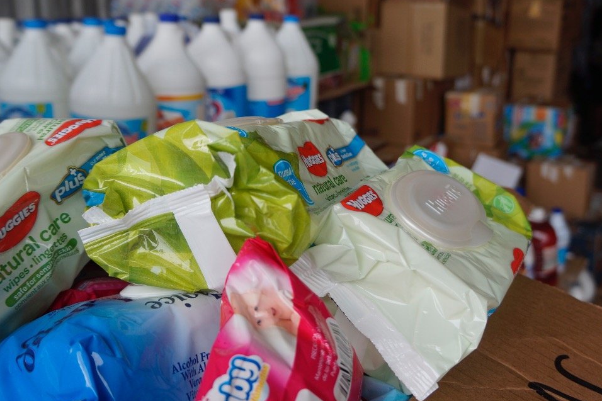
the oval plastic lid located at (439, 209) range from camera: 66.8 cm
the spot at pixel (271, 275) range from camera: 56.6 cm
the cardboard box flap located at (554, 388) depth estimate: 62.7 cm
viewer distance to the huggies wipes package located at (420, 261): 61.5 cm
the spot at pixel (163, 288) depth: 63.2 cm
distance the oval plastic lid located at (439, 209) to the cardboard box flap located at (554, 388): 16.7 cm
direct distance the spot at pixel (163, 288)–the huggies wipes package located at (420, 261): 20.4 cm
